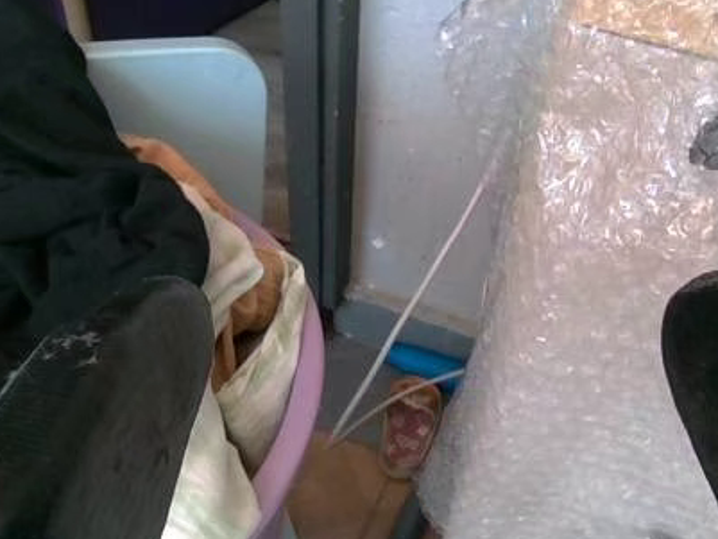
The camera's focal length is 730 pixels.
Measured from the camera, point (414, 226) is 97.6 cm away.
The photo places point (133, 138) at a depth of 44.1 cm.
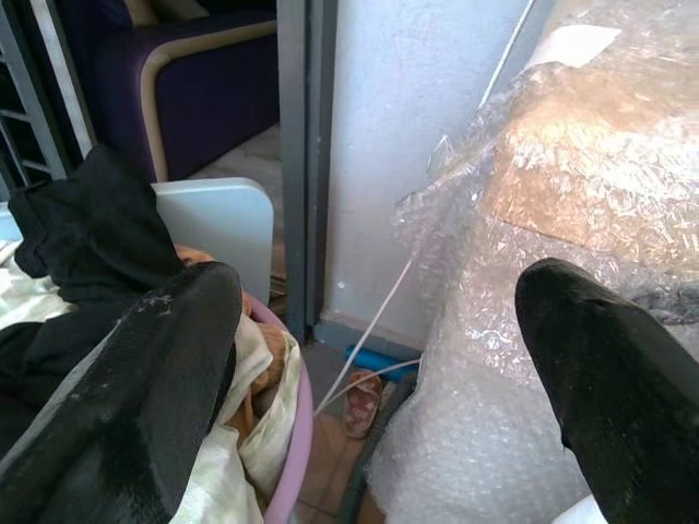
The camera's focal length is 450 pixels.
Measured from the camera, point (427, 225) is 24.8 cm away.
The photo places point (55, 192) at a depth of 40.6 cm.
